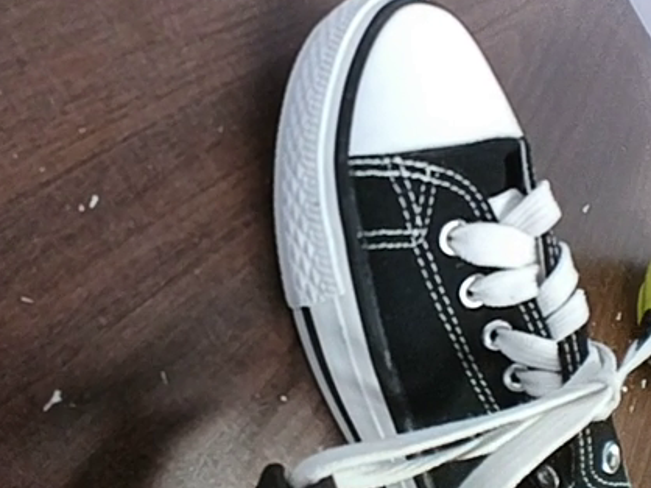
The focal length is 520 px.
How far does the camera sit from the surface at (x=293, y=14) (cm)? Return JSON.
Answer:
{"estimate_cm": 16.8}
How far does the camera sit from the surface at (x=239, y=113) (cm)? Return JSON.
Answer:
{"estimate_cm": 14.7}
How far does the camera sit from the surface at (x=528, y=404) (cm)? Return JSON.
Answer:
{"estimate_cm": 11.5}
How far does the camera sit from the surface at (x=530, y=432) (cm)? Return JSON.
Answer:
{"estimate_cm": 11.3}
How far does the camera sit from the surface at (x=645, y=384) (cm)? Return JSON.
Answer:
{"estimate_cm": 27.7}
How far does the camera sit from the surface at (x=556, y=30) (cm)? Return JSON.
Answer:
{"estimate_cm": 30.2}
